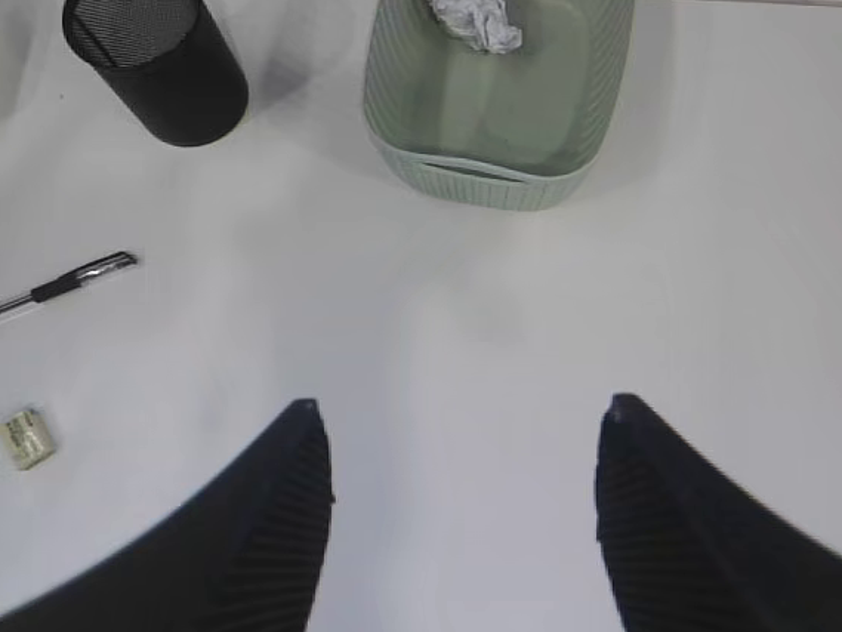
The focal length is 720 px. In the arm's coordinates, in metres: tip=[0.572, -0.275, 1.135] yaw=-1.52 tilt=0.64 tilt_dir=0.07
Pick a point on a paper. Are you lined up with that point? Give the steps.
Paper: pixel (466, 0)
Where the gripper would land if lowered straight down: (460, 418)
Error right in the image ≈ 0.007 m
Error up in the image ≈ 0.277 m
Image right, in the arm's axes = (cos(yaw), sin(yaw)) = (cos(-1.52), sin(-1.52)) = (0.051, -0.999)
Image up, in the arm's axes = (-sin(yaw), cos(yaw)) = (0.999, 0.051)
Move = error right · image right + error up · image up = 0.007 · (0.051, -0.999) + 0.277 · (0.999, 0.051) = (0.277, 0.007) m
Target = tip + move = (0.572, -0.275) + (0.277, 0.007) = (0.849, -0.268) m
Distance to move = √(0.277² + 0.007²) = 0.277 m
Lined up (within 0.02 m)? 0.277 ≥ 0.02, so no
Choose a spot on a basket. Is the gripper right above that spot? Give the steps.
Basket: pixel (475, 129)
Where the gripper would land if lowered straight down: (460, 418)
Error right in the image ≈ 0.012 m
Error up in the image ≈ 0.205 m
Image right, in the arm's axes = (cos(yaw), sin(yaw)) = (cos(-1.52), sin(-1.52)) = (0.051, -0.999)
Image up, in the arm's axes = (-sin(yaw), cos(yaw)) = (0.999, 0.051)
Move = error right · image right + error up · image up = 0.012 · (0.051, -0.999) + 0.205 · (0.999, 0.051) = (0.205, -0.002) m
Target = tip + move = (0.572, -0.275) + (0.205, -0.002) = (0.777, -0.277) m
Distance to move = √(0.205² + (-0.002)²) = 0.205 m
Lined up (within 0.02 m)? 0.205 ≥ 0.02, so no
